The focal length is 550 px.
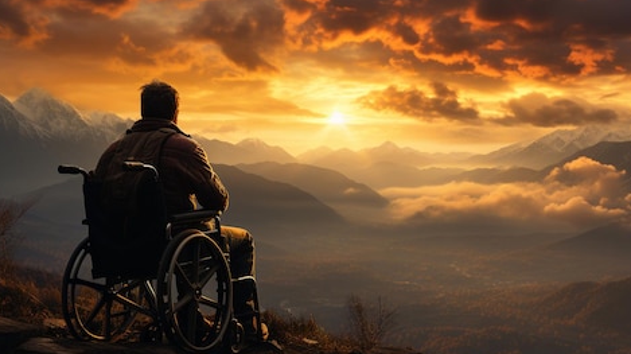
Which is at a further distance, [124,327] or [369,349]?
[369,349]

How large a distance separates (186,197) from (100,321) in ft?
10.4

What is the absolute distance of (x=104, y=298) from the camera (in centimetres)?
585

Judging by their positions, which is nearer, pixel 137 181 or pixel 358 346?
pixel 137 181

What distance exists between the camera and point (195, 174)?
5538mm

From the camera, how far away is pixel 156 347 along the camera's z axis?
17.9 ft

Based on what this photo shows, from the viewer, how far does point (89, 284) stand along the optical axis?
556 cm

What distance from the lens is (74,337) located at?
19.5ft

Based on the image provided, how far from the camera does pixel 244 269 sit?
6555 millimetres

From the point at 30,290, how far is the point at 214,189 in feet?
23.4

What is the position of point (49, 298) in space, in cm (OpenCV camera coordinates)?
(-696, 317, 1429)

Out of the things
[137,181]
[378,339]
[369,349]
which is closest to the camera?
[137,181]

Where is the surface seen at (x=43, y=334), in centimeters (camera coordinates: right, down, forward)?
(-292, 169, 587)

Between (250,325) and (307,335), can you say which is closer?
(250,325)

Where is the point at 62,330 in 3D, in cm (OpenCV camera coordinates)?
(-311, 189, 672)

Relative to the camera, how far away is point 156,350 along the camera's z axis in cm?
533

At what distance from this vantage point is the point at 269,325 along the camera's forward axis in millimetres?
8970

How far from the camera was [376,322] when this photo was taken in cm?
1384

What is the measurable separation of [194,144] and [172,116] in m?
0.51

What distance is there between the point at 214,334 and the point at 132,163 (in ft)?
7.29

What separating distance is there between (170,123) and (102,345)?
235 centimetres

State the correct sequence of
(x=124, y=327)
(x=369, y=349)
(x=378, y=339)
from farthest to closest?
(x=378, y=339) > (x=369, y=349) > (x=124, y=327)

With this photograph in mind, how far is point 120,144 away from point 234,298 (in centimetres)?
227
